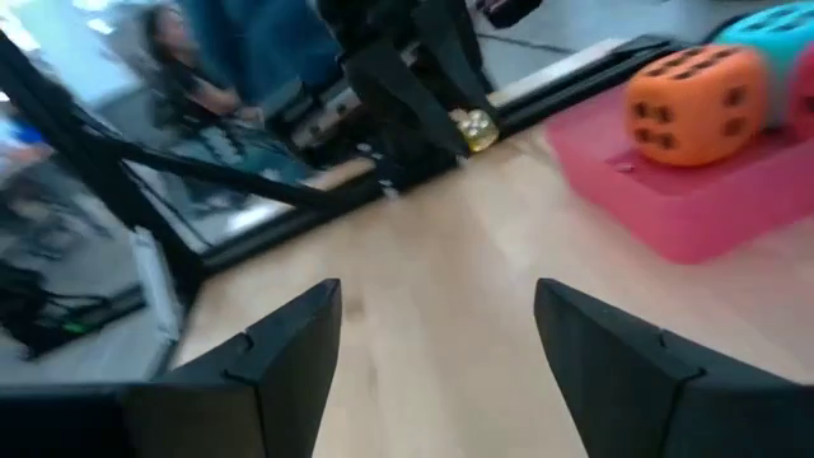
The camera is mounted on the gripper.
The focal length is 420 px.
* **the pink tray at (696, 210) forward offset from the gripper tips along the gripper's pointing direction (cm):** 14
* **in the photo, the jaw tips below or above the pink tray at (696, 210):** below
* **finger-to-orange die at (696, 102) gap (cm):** 32
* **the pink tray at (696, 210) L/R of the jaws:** right
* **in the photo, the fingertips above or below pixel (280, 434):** above
